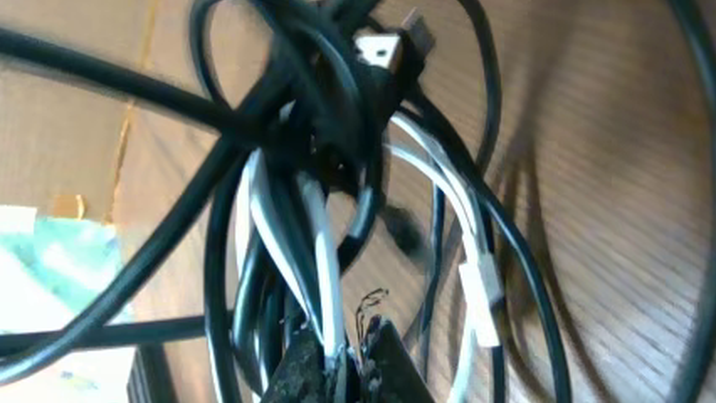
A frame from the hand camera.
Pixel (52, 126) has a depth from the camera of 72.6 cm.
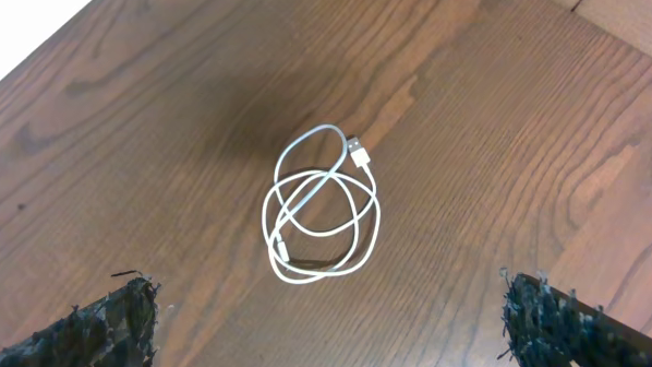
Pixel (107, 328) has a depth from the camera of 8.0 cm.
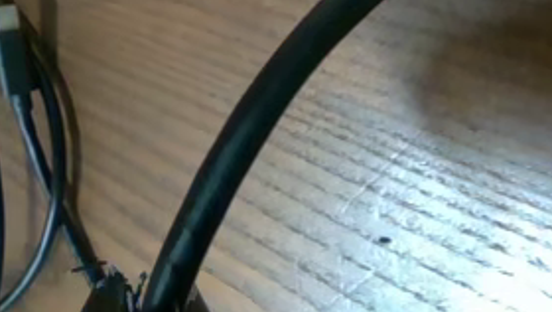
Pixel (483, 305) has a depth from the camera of 14.0 cm.
